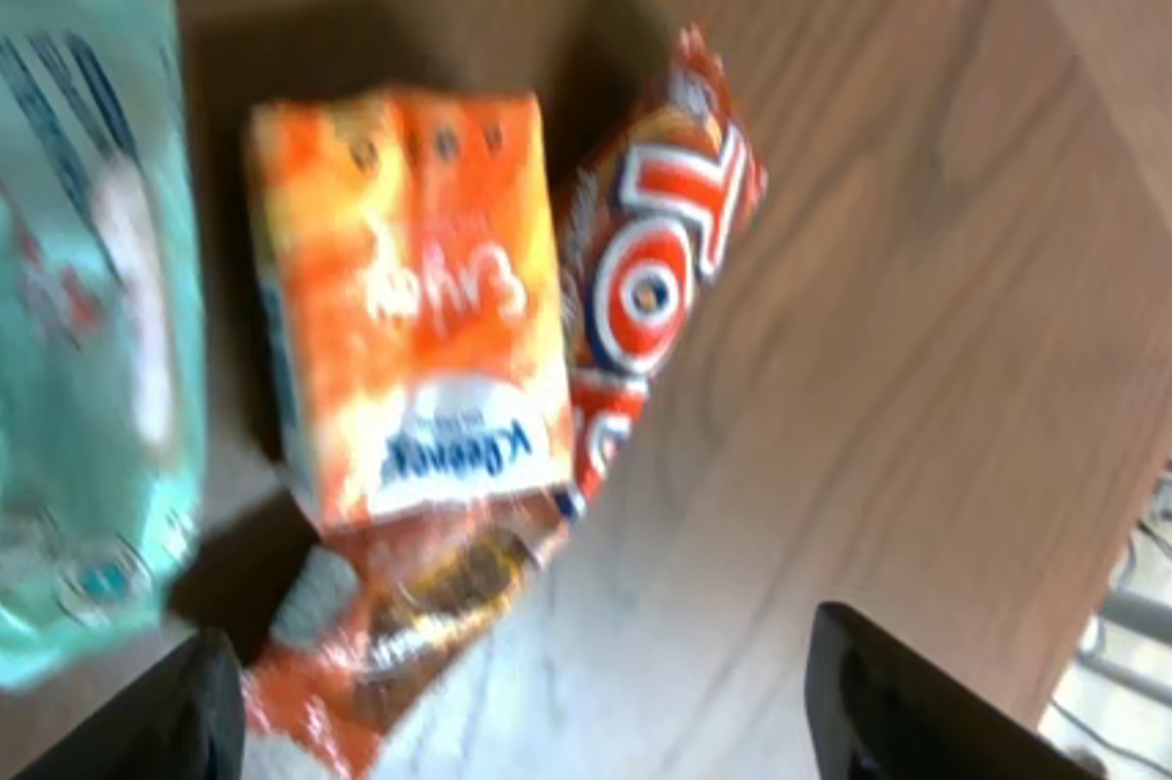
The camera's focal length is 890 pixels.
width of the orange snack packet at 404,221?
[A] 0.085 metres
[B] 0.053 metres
B
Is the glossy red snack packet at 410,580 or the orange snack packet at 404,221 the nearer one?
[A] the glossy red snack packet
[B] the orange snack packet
B
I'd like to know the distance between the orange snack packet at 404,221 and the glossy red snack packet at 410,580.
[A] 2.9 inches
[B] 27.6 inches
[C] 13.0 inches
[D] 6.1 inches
A
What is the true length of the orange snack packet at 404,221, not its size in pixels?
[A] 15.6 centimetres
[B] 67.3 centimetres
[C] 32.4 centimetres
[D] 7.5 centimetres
D
